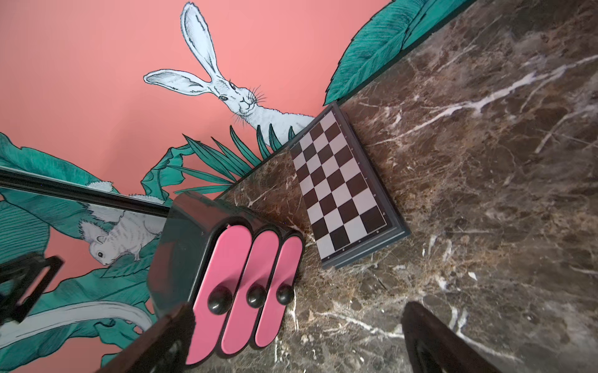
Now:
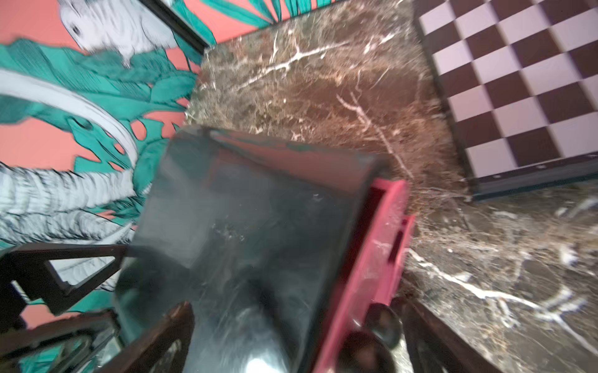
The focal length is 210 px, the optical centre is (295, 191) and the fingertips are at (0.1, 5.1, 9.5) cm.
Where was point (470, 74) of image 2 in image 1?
[314, 195]
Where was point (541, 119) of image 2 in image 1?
[341, 221]
